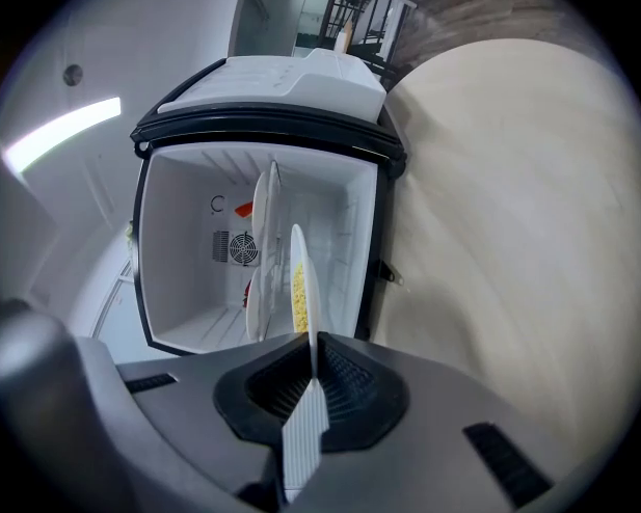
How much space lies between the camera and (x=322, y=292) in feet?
1.498

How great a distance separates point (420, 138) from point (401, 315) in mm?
292

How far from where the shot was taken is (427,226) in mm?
195

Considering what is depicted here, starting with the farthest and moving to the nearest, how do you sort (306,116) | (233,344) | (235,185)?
(235,185), (233,344), (306,116)

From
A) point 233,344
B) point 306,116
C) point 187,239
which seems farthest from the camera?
point 187,239

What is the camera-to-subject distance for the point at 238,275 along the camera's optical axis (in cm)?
42.4

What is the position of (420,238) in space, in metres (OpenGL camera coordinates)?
(0.147, 0.027, -0.208)

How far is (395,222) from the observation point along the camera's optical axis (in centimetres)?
26.6

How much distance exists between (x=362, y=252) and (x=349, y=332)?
15.5cm

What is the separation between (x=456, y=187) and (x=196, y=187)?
0.523 meters

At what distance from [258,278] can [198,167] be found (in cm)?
27.0

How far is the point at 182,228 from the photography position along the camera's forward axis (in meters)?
0.299

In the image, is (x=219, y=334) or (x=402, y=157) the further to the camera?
(x=219, y=334)

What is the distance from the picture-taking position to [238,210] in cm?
28.1

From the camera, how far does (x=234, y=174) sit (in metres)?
0.307

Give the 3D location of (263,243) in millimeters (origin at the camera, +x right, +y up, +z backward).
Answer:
(-100, 23, -264)

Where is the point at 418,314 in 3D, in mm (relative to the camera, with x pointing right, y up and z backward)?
(140, -82, -196)

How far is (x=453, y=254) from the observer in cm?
15.3

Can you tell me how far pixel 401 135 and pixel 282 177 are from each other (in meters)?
0.261

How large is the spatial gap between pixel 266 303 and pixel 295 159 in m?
0.281

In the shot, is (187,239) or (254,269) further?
(254,269)

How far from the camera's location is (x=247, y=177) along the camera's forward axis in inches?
12.60

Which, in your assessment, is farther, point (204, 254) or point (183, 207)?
point (204, 254)
